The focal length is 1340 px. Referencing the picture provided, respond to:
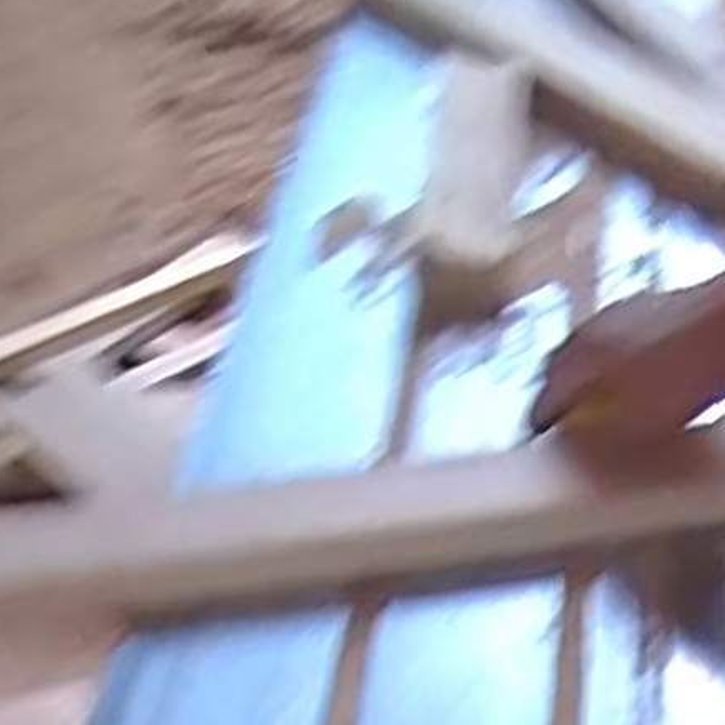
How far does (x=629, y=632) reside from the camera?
0.627 m

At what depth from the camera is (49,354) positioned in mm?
1923

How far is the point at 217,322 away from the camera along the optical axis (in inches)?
79.86

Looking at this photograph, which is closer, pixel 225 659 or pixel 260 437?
pixel 225 659

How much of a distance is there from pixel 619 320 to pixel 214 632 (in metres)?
0.254

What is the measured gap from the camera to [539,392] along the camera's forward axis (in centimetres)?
74.2

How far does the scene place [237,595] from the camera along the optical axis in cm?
67.1

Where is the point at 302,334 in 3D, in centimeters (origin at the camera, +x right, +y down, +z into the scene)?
(-3.6, -1.7, 82.7)

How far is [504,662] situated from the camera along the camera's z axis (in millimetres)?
630

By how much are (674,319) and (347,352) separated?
24.6cm

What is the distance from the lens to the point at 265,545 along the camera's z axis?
673mm

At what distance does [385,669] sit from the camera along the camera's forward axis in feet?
2.066

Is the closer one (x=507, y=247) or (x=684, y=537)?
(x=684, y=537)

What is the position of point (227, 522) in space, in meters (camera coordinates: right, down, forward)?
(-0.069, 0.082, 0.682)

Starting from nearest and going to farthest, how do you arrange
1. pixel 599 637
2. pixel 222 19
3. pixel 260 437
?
pixel 599 637 → pixel 260 437 → pixel 222 19

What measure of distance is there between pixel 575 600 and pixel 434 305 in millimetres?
230

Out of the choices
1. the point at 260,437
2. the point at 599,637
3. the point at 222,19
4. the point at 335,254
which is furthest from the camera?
the point at 222,19

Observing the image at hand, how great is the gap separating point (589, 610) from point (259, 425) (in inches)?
9.61

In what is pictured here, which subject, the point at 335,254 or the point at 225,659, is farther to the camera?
the point at 335,254

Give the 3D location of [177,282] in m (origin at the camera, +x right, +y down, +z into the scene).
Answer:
(-0.278, -0.118, 2.065)

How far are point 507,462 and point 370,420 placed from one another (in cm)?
15.3

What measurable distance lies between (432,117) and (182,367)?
1.012m

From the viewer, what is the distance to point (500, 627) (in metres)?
0.646
